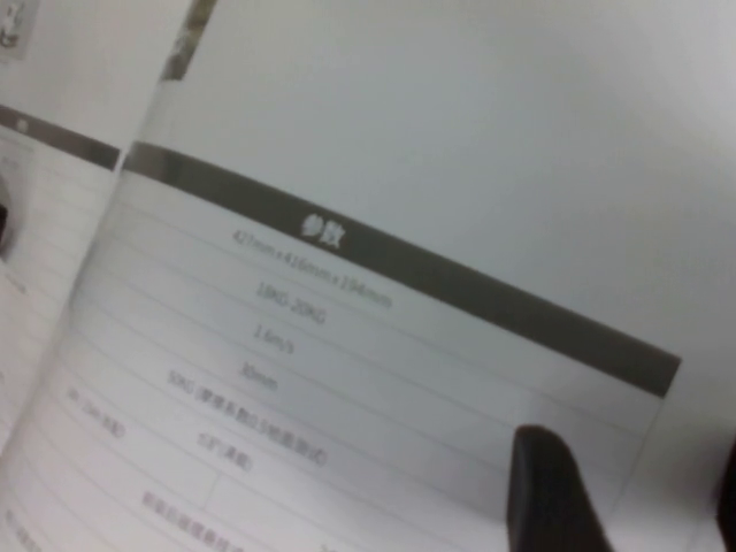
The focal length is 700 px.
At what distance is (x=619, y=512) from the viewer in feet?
0.408

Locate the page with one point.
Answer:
(346, 171)

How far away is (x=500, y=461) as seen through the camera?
12.8 cm

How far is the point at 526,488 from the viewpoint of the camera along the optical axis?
0.093 meters

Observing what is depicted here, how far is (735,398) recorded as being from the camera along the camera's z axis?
4.74 inches

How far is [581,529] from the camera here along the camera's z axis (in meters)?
0.083
